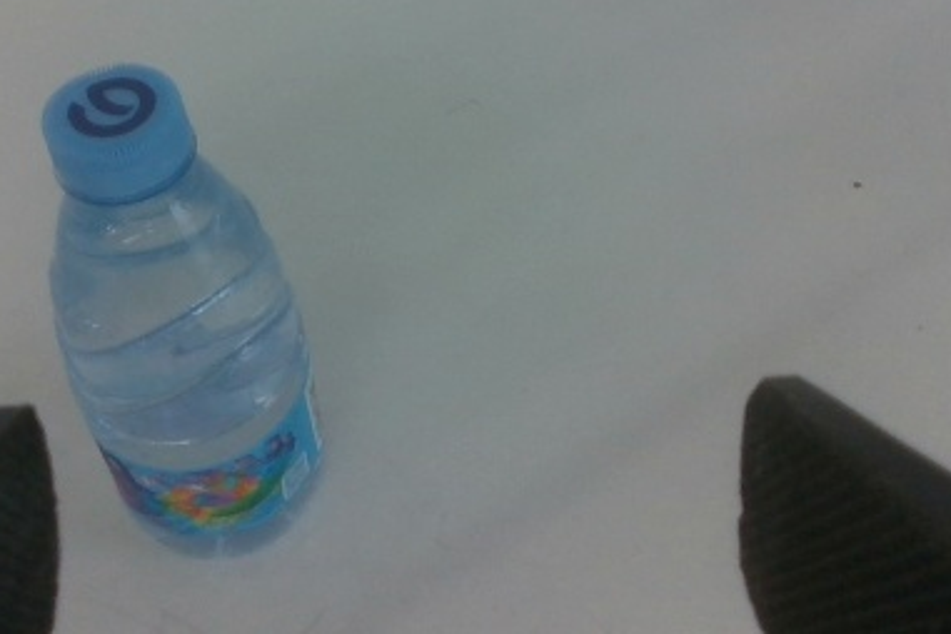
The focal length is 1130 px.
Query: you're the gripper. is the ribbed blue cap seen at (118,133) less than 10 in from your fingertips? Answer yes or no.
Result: yes
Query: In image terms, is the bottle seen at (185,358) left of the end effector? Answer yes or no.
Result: yes
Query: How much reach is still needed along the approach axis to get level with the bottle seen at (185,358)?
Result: 5.7 in
